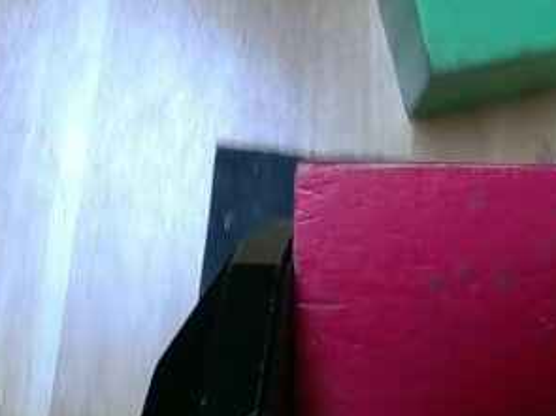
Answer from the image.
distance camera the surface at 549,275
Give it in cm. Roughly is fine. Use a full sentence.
Looking through the camera, the surface at 549,275 is about 10 centimetres away.

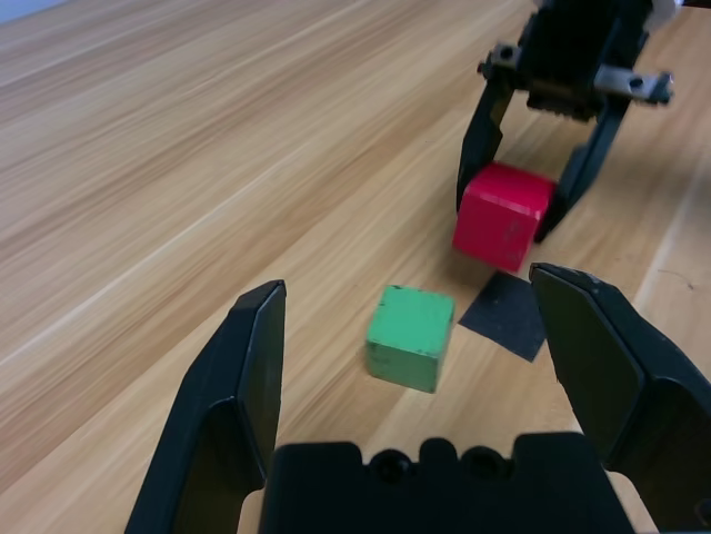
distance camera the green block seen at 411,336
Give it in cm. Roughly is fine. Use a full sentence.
Looking through the camera, the green block seen at 411,336 is about 23 centimetres away.

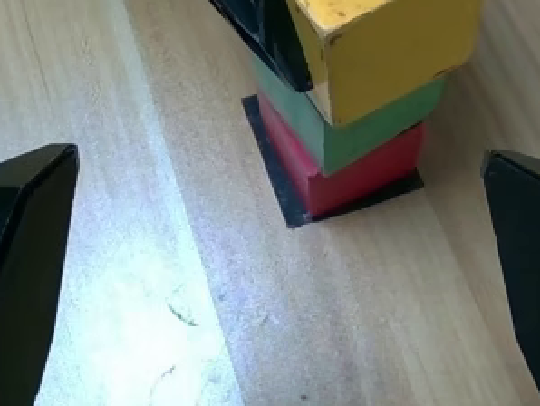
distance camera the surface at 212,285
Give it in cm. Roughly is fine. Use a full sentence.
Looking through the camera, the surface at 212,285 is about 25 centimetres away.

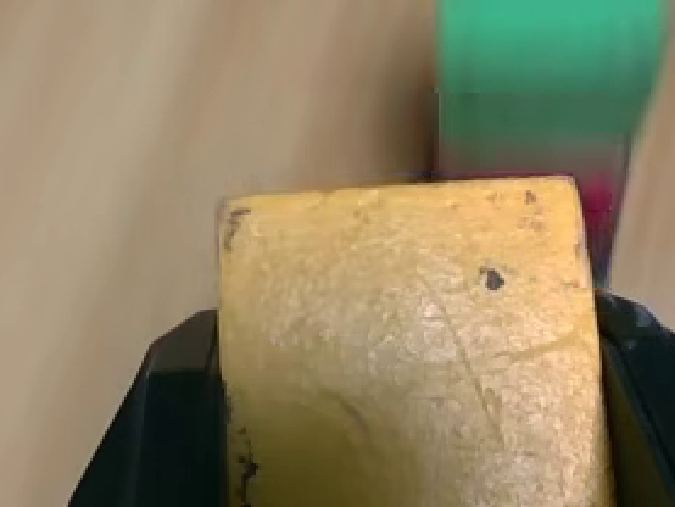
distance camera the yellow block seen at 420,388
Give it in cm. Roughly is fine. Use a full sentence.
Looking through the camera, the yellow block seen at 420,388 is about 10 centimetres away.

